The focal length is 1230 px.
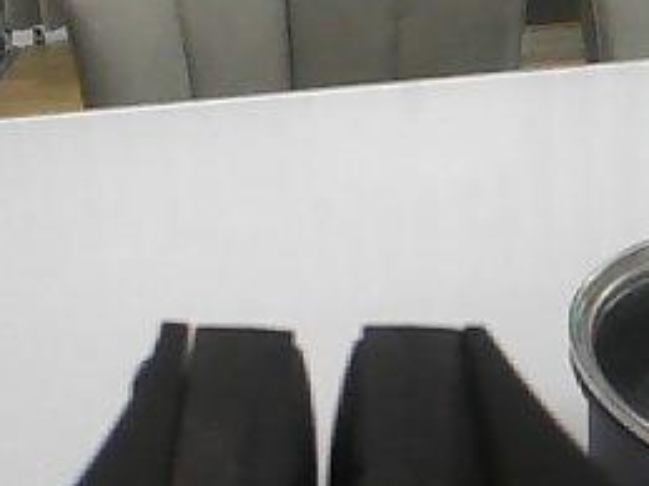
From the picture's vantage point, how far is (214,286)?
61.4 centimetres

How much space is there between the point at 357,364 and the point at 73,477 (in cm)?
38.3

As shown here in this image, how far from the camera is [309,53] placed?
1.354 m

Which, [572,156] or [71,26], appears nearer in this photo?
[572,156]

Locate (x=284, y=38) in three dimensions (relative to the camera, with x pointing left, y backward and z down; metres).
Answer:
(0.045, -1.353, -0.227)

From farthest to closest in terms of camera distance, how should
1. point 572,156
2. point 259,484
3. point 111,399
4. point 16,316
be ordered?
point 572,156, point 16,316, point 111,399, point 259,484

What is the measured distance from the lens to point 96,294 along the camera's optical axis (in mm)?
616

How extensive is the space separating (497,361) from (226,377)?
0.078 ft

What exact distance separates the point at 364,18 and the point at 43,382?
0.858 m

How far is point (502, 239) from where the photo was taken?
2.107ft

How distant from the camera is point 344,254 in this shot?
0.640 m

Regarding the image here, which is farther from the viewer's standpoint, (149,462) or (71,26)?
(71,26)

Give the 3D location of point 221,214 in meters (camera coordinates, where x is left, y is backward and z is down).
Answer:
(0.058, -0.698, -0.016)

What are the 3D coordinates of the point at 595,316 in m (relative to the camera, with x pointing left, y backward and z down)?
(-0.083, -0.381, 0.022)

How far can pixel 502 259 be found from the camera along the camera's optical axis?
0.621 meters

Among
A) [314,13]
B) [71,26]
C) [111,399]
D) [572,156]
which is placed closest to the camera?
[111,399]

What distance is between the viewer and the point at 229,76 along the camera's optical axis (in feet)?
4.380

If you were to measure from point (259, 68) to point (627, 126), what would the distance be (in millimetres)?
635

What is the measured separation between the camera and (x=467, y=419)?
10.4cm

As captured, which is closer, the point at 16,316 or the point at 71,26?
the point at 16,316

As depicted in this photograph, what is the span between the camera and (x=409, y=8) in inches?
51.21

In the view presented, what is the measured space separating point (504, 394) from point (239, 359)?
23mm

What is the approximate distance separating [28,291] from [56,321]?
41 millimetres
